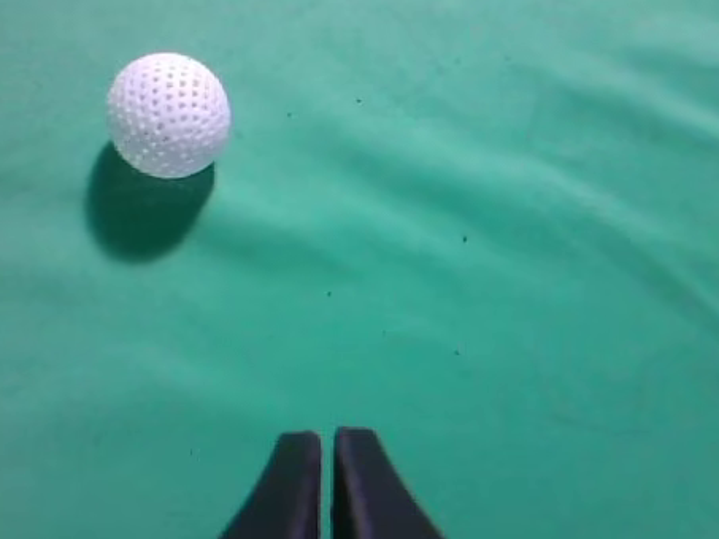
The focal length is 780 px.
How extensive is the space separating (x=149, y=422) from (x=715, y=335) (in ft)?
0.66

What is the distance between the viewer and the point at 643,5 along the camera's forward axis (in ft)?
1.06

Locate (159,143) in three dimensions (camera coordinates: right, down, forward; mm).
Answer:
(-63, -40, 245)

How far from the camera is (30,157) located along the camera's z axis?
10.62 inches

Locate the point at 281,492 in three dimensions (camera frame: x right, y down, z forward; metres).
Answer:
(-0.010, 0.027, 0.095)

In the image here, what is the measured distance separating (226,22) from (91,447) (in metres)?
0.16

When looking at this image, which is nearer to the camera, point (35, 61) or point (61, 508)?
point (61, 508)

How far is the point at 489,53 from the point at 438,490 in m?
0.17

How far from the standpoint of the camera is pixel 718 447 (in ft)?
0.92

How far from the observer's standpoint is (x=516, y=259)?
0.29 meters

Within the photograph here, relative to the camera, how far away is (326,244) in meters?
0.28

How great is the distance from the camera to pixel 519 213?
0.29 metres

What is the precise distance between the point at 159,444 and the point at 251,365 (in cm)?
4.0

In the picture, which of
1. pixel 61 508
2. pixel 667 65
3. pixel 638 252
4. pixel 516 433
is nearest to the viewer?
pixel 61 508

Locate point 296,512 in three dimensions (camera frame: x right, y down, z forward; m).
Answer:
(-0.007, 0.028, 0.090)

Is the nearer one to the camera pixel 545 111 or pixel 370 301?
pixel 370 301

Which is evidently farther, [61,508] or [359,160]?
[359,160]

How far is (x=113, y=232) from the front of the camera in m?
0.27

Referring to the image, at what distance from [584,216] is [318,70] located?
0.371 feet

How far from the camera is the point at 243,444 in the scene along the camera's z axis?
25.6 cm

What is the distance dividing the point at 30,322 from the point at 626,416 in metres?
0.21

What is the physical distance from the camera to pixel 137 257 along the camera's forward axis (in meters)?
0.27

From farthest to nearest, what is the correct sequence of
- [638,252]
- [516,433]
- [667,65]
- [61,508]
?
[667,65] → [638,252] → [516,433] → [61,508]
